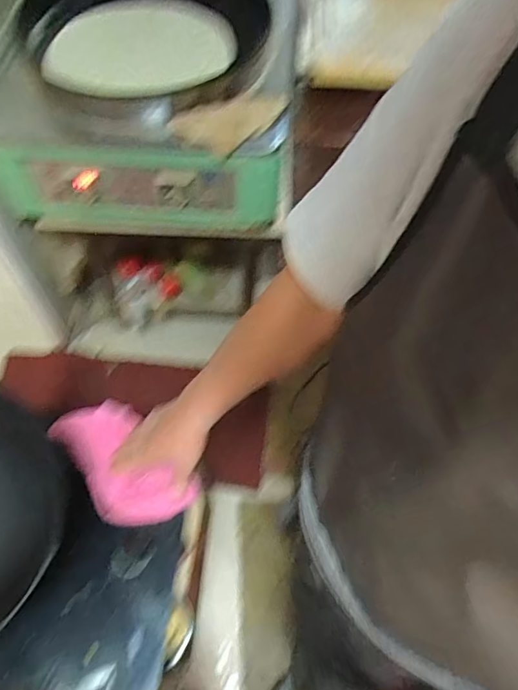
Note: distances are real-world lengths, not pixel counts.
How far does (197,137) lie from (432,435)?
807mm

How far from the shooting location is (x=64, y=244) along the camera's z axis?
1309mm

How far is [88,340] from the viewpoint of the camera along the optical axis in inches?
63.38

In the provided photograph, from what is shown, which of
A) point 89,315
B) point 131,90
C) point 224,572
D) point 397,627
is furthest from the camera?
point 89,315

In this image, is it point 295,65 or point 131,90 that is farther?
point 295,65

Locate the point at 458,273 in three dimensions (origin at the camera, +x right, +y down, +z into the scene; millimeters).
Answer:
(99, -35, 252)

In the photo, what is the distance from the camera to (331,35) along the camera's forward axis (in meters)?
1.097

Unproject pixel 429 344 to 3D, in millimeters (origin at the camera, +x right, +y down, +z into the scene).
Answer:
(92, 0, 268)

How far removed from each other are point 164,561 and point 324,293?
1.508ft

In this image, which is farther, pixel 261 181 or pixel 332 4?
pixel 332 4

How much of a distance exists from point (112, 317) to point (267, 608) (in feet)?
3.418

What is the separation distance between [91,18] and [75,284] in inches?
27.76

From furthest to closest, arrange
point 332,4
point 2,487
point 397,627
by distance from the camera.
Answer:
point 332,4, point 2,487, point 397,627

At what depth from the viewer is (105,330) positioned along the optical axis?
162.6 cm

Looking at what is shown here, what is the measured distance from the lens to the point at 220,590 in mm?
1295

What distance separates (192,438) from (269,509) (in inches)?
34.97

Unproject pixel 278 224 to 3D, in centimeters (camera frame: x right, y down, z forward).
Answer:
(4.1, -27.2, 111.2)

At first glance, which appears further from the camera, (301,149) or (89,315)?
(89,315)

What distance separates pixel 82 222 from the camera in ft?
3.571

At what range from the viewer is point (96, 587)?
0.610 meters

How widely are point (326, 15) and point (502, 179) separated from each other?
1078 millimetres

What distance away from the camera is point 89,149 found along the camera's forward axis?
927 mm

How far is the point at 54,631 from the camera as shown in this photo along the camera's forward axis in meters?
0.576
